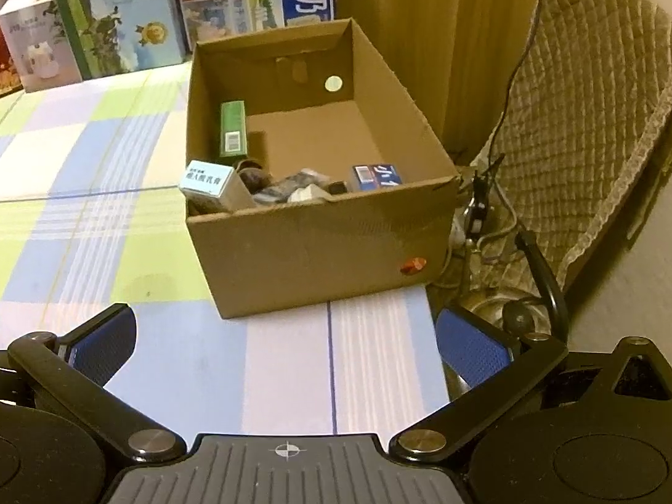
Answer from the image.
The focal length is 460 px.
> i need to know: does the pale blue carton seen at (x=209, y=180) go farther from the camera or closer to the camera when it's moved to the green packet seen at (x=233, y=120)? Answer in JSON.
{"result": "farther"}
> which direction does the open cardboard box seen at (x=319, y=259) need to be dragged to reach the pale blue carton seen at (x=209, y=180), right or left? Answer in JSON.
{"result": "left"}
> With respect to the green packet seen at (x=233, y=120), where is the open cardboard box seen at (x=319, y=259) in depth from the camera: farther or closer? Answer in JSON.
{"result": "closer"}
